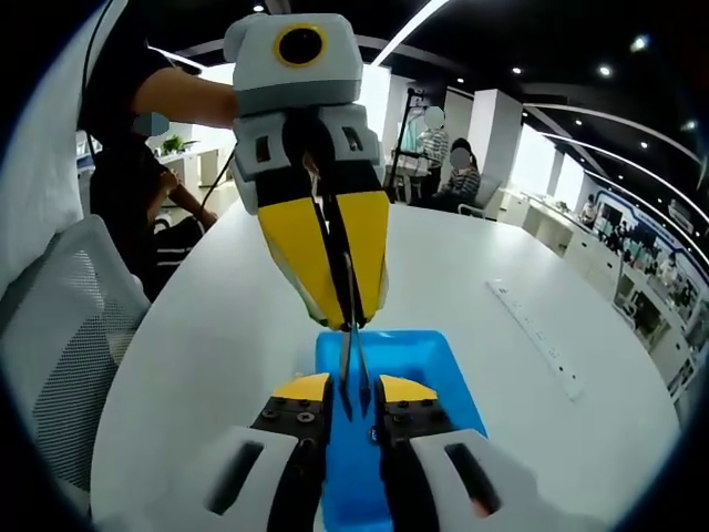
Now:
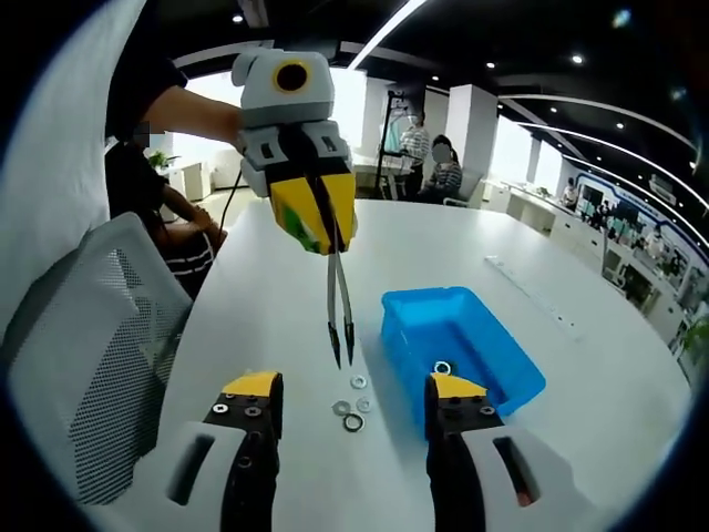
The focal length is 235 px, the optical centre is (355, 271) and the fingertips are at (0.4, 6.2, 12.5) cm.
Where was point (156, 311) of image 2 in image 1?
[114, 313]
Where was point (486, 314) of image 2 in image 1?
[454, 365]
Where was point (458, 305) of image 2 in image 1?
[426, 352]
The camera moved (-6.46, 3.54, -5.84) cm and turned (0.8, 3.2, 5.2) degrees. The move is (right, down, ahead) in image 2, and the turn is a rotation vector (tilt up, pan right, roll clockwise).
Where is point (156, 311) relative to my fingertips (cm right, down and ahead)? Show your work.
Same point in image 1: (114, 313)
Lens distortion: too large to triangulate
Depth ≈ 21.2 cm
Right of the camera ≈ -25.0 cm
Down from the camera ≈ 5.2 cm
From the fingertips = (right, down, depth) - fingertips = (-25.0, 5.2, 21.2) - (0.4, 6.2, 12.5) = (-25.4, -1.0, 8.7) cm
Would the fingertips close on that exact spot? no
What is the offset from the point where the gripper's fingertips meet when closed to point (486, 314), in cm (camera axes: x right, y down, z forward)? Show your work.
Same point in image 1: (454, 365)
Lens distortion: too large to triangulate
Depth ≈ 23.9 cm
Right of the camera ≈ 15.2 cm
Down from the camera ≈ 5.0 cm
From the fingertips = (right, down, depth) - fingertips = (15.2, 5.0, 23.9) - (0.4, 6.2, 12.5) = (14.8, -1.2, 11.4) cm
Would the fingertips close on that exact spot? no
